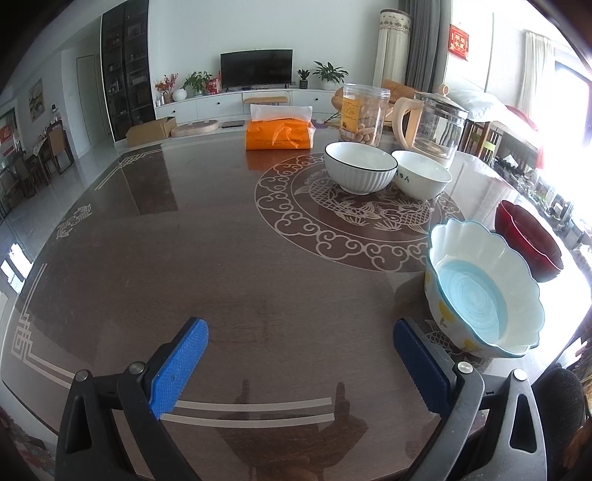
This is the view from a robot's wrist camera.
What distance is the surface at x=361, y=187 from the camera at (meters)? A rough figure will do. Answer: 0.30 m
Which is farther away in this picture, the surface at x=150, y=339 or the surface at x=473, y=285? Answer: The surface at x=473, y=285
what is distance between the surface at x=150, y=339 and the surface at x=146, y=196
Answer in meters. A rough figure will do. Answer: 0.28 m
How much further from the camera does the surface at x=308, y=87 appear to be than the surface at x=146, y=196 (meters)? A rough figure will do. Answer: 1.96 m
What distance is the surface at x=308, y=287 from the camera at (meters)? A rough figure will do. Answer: 0.22 m
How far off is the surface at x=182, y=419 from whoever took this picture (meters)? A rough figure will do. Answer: 0.12 m
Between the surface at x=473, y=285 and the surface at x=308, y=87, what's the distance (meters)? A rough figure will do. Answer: 2.97 m
